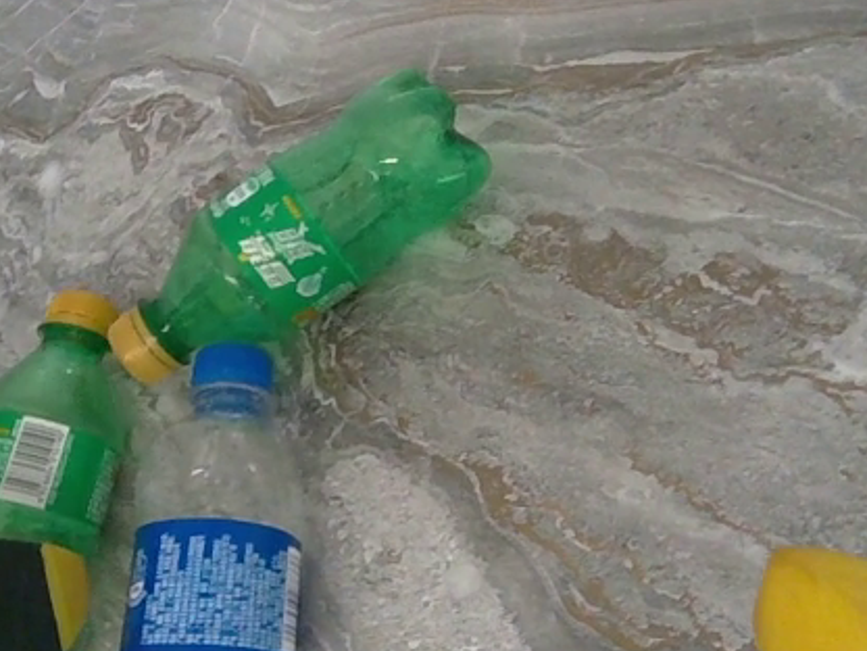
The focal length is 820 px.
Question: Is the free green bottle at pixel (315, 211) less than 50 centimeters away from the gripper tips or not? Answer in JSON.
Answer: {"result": true}

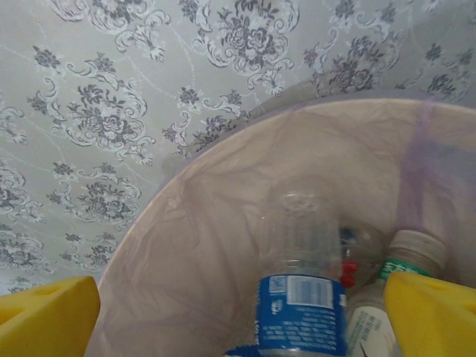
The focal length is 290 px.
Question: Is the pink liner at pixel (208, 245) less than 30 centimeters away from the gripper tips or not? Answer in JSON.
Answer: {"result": true}

